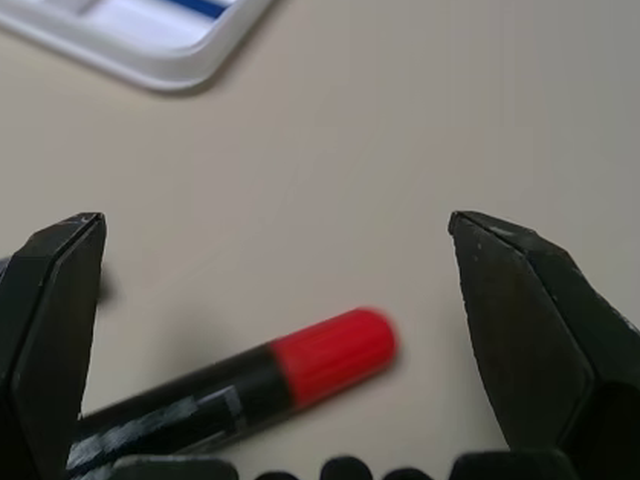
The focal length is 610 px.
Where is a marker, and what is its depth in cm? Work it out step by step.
Location: (206, 407)
Edges: (180, 378), (212, 447)
Apparent span = √((212 − 180)² + (447 − 378)²) = 76 px
True span ≈ 1.7 cm
Depth = focal length × true span ÷ apparent span = 610 × 1.7 ÷ 76 = 13.6 cm
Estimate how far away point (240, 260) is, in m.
0.176
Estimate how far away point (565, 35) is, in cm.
23.7
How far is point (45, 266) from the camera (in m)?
0.095
